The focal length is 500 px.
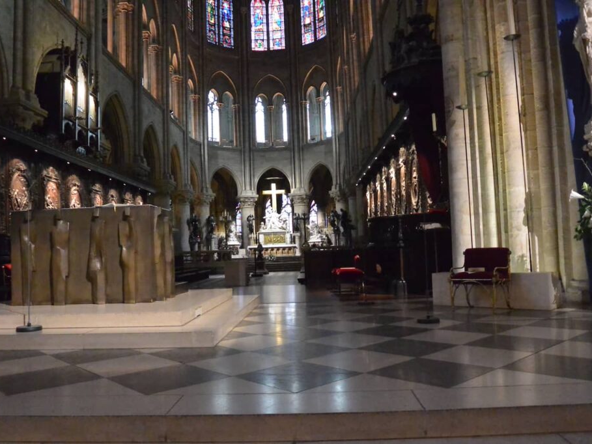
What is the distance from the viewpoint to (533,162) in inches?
313

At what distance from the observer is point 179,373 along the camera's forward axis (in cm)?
348

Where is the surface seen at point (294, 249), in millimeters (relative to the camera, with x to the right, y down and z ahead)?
(-131, 1730, 32100)

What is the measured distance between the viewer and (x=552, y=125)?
7.58 meters

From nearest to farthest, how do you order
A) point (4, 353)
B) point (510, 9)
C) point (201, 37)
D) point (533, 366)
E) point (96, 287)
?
point (533, 366) < point (4, 353) < point (96, 287) < point (510, 9) < point (201, 37)

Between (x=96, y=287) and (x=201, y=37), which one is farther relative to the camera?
(x=201, y=37)

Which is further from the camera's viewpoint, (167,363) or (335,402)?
(167,363)

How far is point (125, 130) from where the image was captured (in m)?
22.4

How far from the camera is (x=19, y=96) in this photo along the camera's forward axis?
12930 mm

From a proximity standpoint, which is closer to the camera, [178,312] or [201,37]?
[178,312]

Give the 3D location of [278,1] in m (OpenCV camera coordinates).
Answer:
(-1.39, -17.30, 39.29)

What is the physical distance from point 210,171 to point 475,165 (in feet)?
96.8

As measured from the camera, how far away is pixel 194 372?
3.51 m

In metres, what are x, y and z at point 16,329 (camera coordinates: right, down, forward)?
(-2.64, 1.02, 4.68)

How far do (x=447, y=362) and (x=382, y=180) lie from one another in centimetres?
1491

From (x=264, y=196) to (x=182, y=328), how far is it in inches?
1441

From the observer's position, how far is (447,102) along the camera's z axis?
8.81 metres

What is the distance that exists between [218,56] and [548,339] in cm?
3623

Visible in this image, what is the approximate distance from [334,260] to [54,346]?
36.1ft

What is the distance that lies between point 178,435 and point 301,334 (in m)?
2.72

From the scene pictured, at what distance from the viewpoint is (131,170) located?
22.2 metres

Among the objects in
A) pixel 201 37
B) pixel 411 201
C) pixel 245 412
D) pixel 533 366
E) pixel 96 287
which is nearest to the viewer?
pixel 245 412

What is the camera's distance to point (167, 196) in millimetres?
26544
